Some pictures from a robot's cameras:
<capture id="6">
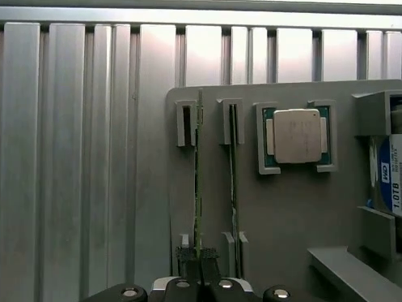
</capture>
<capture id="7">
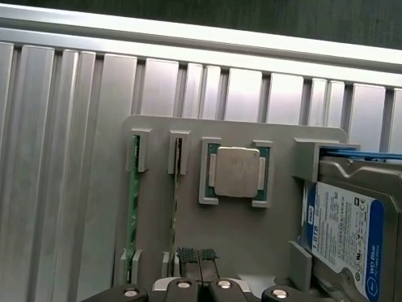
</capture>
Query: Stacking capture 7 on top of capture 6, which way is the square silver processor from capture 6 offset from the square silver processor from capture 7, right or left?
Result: right
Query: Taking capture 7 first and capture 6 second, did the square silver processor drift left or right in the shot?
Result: right
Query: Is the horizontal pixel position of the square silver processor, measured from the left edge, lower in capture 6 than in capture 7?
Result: no
